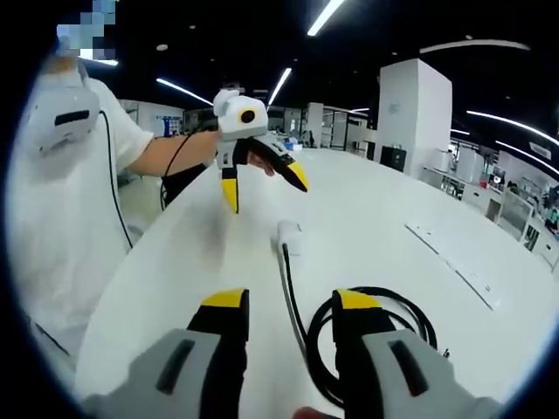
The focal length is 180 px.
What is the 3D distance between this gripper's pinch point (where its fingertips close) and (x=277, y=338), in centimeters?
7.5

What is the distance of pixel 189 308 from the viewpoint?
16.5 centimetres

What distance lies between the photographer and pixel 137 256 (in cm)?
22.3

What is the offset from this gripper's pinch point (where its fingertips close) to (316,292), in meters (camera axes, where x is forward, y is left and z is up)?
(0.079, -0.023, -0.044)

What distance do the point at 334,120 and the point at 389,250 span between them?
5991 millimetres

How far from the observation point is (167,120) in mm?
4213

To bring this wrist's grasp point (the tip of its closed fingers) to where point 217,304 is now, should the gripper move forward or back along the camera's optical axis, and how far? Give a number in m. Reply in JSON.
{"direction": "back", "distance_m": 0.044}

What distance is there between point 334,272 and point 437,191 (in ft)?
2.928

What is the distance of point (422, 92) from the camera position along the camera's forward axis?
1.801 meters

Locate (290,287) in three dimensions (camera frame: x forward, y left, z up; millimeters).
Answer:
(205, -2, -90)

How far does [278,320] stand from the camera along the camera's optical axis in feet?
0.552

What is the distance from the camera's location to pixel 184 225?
327mm

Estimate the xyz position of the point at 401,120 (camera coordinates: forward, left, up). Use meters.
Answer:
(2.313, -1.822, 1.463)

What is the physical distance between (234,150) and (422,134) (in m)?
2.938

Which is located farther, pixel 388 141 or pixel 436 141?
pixel 388 141

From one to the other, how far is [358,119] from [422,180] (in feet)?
12.553

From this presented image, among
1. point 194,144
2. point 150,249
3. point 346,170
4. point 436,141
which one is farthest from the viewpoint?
point 436,141

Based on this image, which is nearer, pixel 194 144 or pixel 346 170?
pixel 194 144

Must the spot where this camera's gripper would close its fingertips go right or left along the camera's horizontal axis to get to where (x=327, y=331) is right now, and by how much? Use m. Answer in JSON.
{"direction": "right", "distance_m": 0.028}

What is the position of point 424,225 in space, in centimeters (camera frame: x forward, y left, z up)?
(37.5, -34.3, -3.6)

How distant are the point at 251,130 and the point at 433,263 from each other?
390 millimetres

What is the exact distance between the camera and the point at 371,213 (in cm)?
43.2

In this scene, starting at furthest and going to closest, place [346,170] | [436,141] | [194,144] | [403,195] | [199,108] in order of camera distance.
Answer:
[199,108], [436,141], [346,170], [403,195], [194,144]

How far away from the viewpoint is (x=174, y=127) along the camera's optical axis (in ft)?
15.057

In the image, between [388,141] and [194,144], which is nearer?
[194,144]

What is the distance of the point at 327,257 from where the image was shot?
0.271 m

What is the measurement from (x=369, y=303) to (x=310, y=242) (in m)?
0.224
